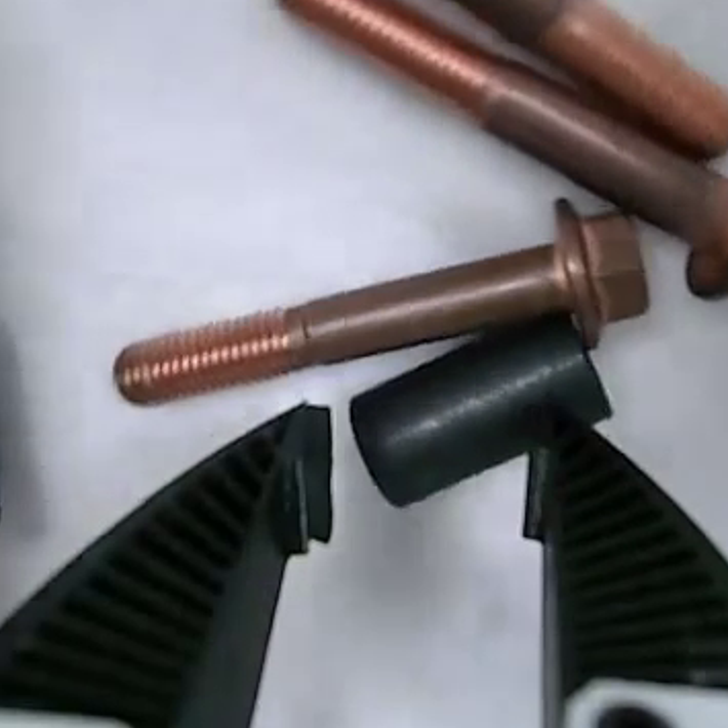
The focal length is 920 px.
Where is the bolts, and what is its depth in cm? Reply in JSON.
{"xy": [378, 318], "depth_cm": 14.4}
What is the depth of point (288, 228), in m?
0.144
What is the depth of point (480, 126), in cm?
13.6
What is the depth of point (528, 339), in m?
0.141
